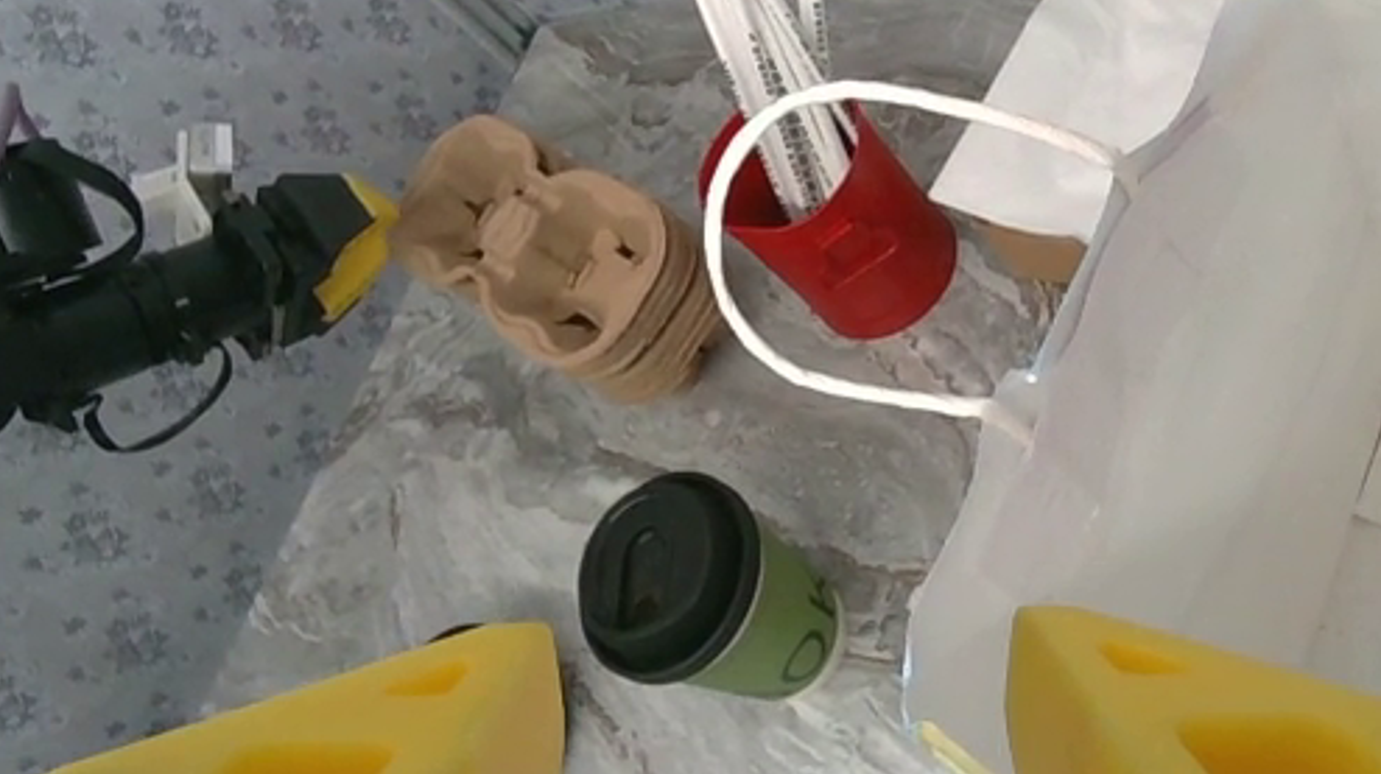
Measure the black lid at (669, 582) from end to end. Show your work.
Actual span ≈ 8.3 cm
Edges: (669, 476), (669, 680)
Span in pixels = 680 - 476 = 204 px
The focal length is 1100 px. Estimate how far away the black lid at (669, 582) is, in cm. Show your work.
Depth = focal length × actual span / span in pixels = 1100 × 8.3 / 204 = 44.8 cm
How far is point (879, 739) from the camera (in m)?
0.49
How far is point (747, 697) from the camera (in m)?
0.50
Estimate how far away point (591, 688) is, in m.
0.59
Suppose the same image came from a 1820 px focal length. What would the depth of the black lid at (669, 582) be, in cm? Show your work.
Depth = focal length × actual span / span in pixels = 1820 × 8.3 / 204 = 74.0 cm
